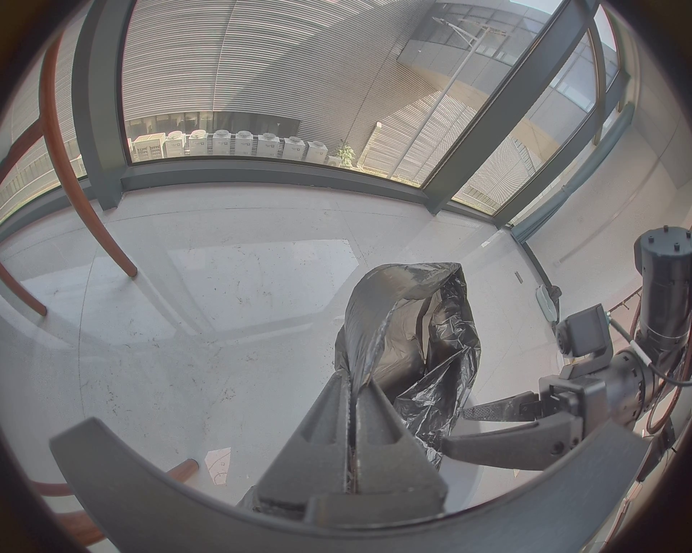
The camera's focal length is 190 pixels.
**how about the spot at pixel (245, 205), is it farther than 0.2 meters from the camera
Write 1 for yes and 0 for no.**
1

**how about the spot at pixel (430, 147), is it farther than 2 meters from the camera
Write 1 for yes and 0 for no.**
0

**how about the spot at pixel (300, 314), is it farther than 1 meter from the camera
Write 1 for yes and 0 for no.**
0

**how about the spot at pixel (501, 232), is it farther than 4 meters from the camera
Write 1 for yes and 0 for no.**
0

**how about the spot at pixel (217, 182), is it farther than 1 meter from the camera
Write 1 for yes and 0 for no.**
0

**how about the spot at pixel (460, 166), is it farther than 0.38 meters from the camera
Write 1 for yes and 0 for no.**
1

